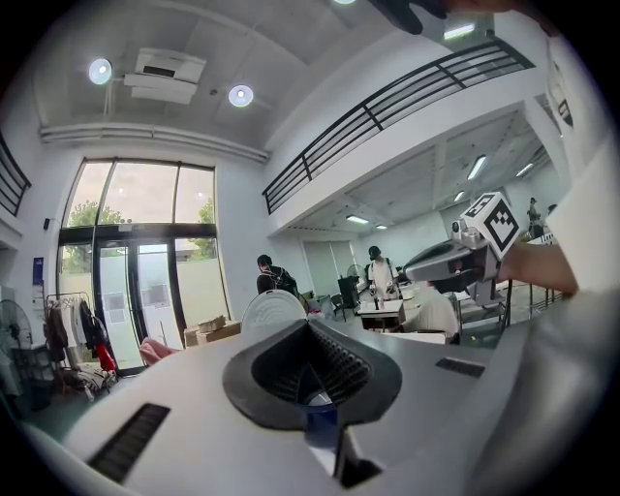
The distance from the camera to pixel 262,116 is 116.7 in.
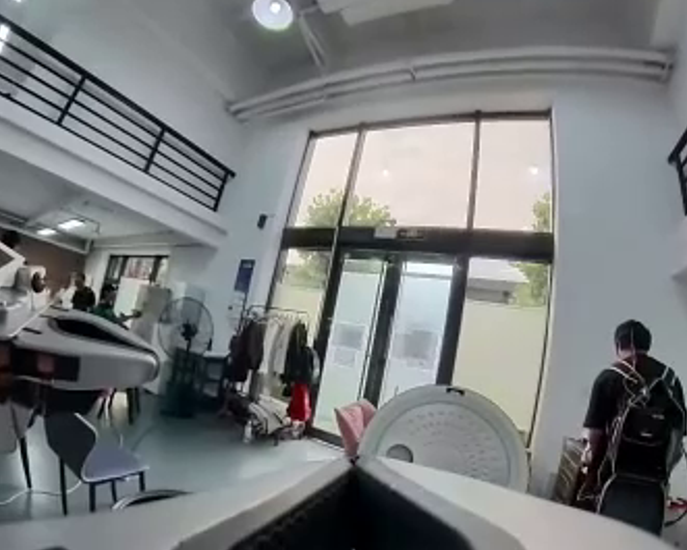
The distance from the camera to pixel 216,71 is 182.8 in.
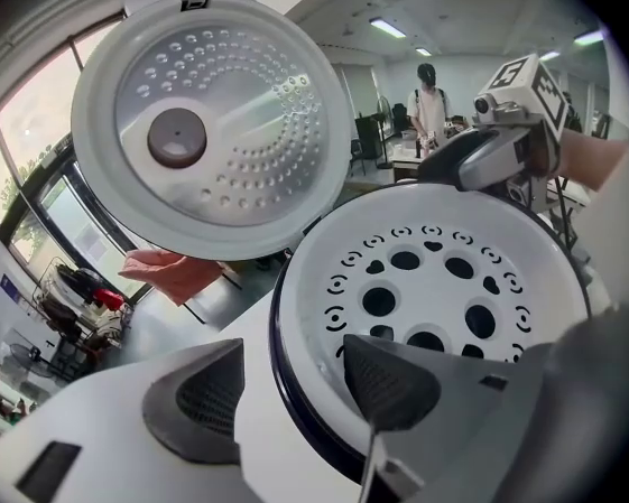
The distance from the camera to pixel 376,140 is 136.2 in.
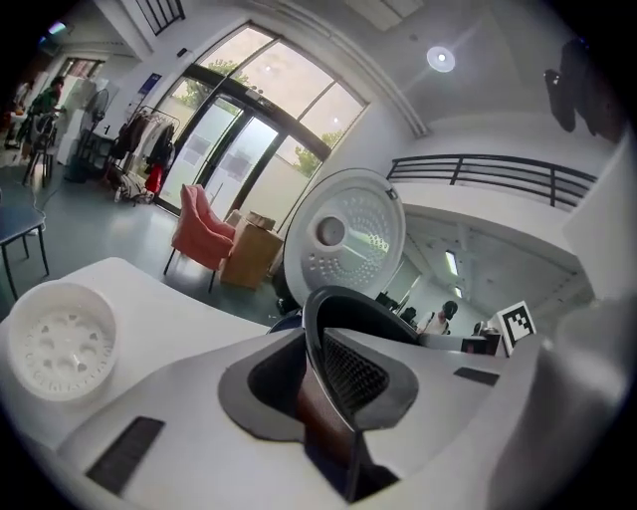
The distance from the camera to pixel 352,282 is 11.2 in.
